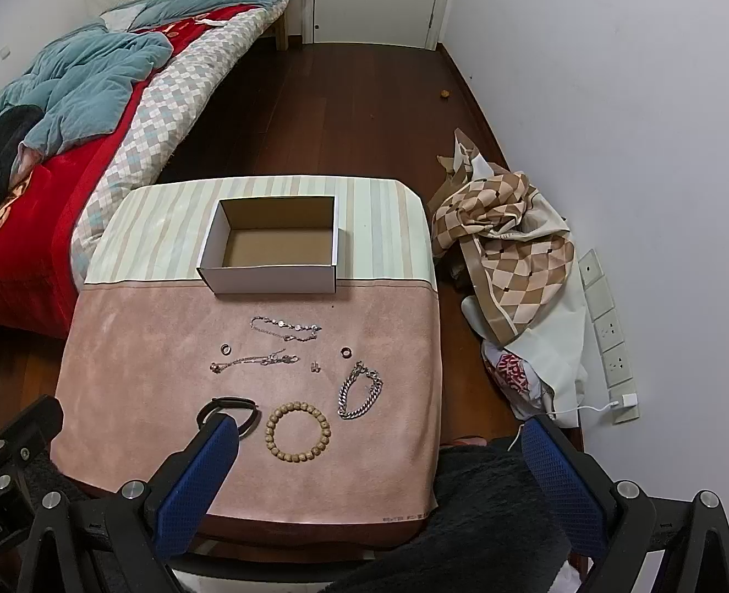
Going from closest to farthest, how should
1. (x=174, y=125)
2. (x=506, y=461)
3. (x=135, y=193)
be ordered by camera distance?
1. (x=506, y=461)
2. (x=135, y=193)
3. (x=174, y=125)

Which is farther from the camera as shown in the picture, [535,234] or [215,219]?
[535,234]

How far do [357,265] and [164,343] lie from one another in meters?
0.305

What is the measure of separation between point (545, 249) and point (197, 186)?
0.809 m

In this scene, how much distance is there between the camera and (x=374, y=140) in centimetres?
133.5

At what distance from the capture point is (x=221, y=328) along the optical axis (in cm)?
43.7

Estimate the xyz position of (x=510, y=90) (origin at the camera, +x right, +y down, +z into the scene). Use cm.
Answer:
(57.8, -85.6, 110.8)

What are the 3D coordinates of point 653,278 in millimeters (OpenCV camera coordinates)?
(611, -52, 529)

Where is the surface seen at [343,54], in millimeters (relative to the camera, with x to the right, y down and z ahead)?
(-158, -1581, 1801)

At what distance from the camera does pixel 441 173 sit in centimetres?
126.7

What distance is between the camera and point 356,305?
467 millimetres

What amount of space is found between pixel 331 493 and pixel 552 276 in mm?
704

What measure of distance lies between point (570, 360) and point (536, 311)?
14.7 cm

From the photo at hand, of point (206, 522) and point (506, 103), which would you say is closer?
point (206, 522)

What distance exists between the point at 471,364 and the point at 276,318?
0.628 metres

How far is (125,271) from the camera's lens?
1.543 feet

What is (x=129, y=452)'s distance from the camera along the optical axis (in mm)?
342

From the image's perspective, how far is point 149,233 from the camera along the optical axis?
0.508 metres

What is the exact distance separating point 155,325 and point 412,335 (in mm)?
373

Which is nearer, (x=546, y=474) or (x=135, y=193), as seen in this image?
(x=546, y=474)

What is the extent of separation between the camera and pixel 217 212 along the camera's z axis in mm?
451

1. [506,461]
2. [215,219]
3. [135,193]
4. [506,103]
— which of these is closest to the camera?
[506,461]

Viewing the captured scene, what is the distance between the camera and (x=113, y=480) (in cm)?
31.8
